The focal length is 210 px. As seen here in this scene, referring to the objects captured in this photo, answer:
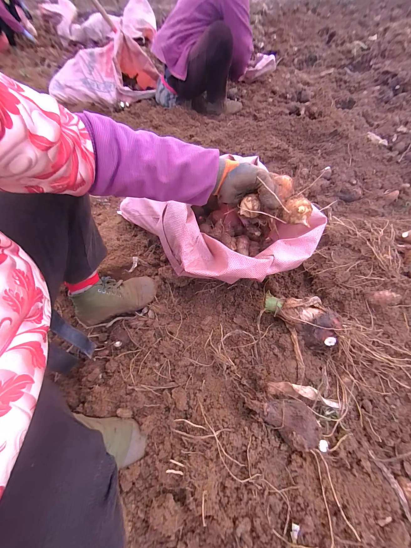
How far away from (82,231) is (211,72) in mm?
1109

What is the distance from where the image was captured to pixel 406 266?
577mm

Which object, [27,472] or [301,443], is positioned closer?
[27,472]

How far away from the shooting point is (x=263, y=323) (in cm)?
59.5

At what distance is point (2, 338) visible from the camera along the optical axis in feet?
0.602

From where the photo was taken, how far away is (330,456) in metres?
0.422

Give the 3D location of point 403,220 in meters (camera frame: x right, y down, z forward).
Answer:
(0.624, -0.167, 0.672)

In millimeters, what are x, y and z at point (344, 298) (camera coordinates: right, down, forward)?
(376, 67, 579)

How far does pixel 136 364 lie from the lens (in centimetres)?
54.4

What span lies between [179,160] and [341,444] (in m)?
0.630

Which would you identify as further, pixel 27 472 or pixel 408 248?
pixel 408 248

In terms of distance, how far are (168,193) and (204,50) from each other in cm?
102.0

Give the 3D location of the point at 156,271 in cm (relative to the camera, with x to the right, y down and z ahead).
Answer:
(-15.4, -0.9, 67.4)

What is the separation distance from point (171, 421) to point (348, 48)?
2607 mm

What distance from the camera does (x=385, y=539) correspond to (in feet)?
1.211

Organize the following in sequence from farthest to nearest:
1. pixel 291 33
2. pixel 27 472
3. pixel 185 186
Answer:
pixel 291 33 > pixel 185 186 > pixel 27 472

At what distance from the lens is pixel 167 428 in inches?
18.16

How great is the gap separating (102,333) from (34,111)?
1.702ft

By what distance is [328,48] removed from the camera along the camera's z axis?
168.3 cm

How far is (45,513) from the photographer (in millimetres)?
152

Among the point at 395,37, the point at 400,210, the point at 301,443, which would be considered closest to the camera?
the point at 301,443

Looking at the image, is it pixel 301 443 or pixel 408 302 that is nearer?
pixel 301 443

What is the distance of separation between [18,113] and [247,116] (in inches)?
50.30
